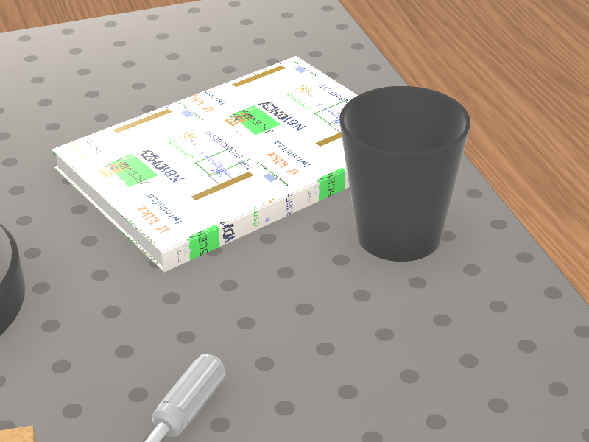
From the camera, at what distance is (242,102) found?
3.122 ft

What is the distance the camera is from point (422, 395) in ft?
2.329

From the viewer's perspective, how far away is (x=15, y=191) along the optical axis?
0.888 m

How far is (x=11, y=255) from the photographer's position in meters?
0.769

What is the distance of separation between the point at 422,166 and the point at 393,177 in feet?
0.067

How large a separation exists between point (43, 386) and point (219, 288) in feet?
0.453

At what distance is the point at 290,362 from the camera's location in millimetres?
734

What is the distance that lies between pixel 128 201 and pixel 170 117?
0.115m

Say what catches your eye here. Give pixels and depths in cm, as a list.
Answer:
- book [216,161]: 88.4 cm
- cup [400,182]: 76.1 cm

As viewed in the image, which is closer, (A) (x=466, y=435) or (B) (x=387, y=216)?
(A) (x=466, y=435)

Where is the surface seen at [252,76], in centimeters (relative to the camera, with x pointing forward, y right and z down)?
(98.6, -3.5, -12.2)

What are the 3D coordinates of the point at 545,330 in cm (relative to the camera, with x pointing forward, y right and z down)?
(75.4, 16.2, 7.0)

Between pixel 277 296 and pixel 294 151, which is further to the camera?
pixel 294 151

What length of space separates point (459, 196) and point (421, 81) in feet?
6.096

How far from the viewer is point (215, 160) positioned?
2.905 feet

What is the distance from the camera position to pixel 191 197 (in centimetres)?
84.7

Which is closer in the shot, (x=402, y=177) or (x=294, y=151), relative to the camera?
(x=402, y=177)

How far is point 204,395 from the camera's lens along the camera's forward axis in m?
0.695
